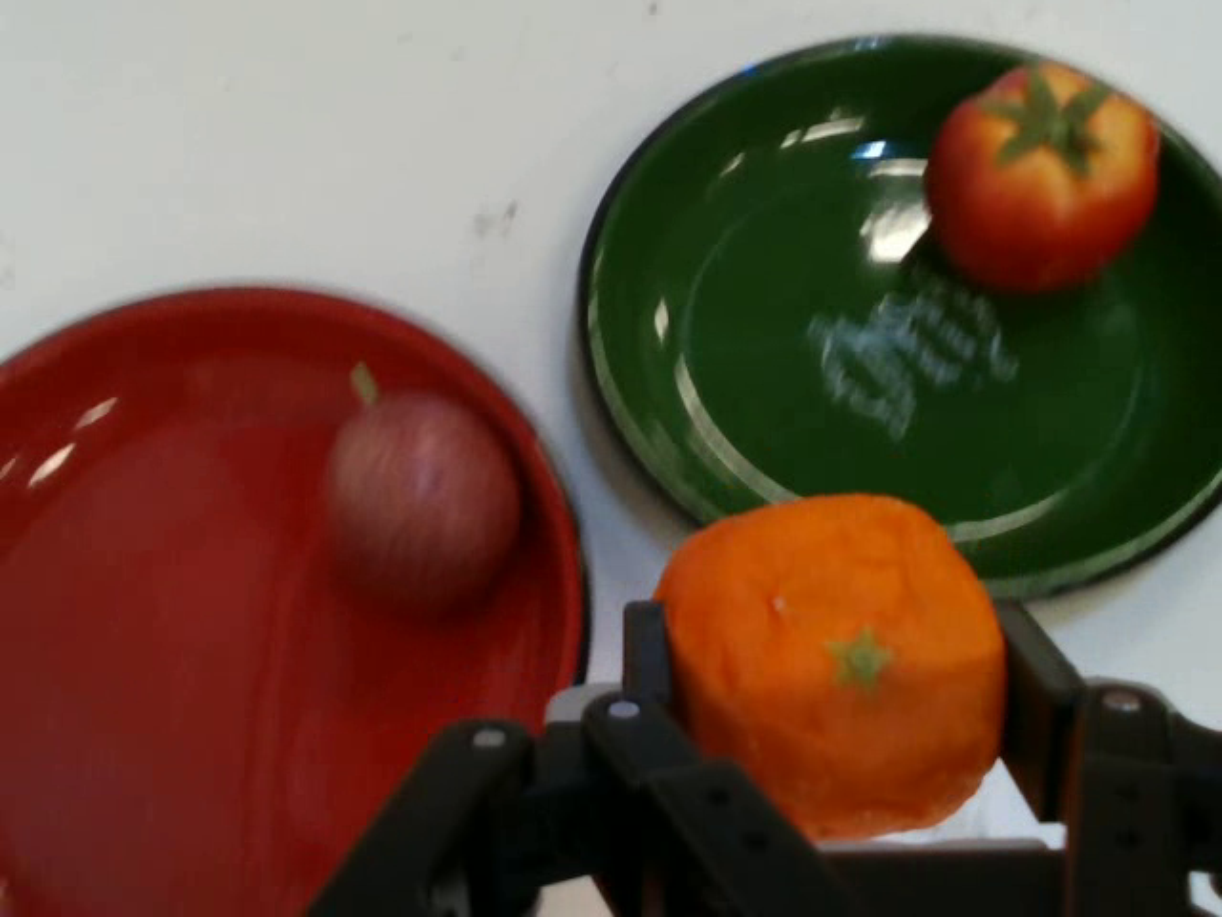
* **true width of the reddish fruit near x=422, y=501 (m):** 0.06
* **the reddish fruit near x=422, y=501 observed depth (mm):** 339
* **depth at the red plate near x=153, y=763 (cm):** 37
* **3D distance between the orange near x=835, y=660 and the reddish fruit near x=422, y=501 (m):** 0.20
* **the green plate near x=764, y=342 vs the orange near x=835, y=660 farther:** green plate
